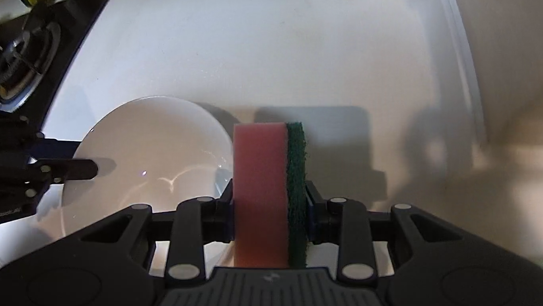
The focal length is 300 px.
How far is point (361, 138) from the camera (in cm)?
24.9
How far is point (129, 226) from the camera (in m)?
0.07
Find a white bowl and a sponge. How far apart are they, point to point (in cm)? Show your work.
White bowl: pixel (161, 152), depth ~ 24.2 cm
Sponge: pixel (269, 173), depth ~ 11.6 cm
Difference across the image ~ 9.3 cm
Depth difference = 24.2 - 11.6 = 12.6 cm
Distance = sqrt(difference across the image**2 + depth difference**2) = sqrt(9.3**2 + 12.6**2) = 15.7 cm
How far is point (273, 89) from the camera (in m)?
0.29
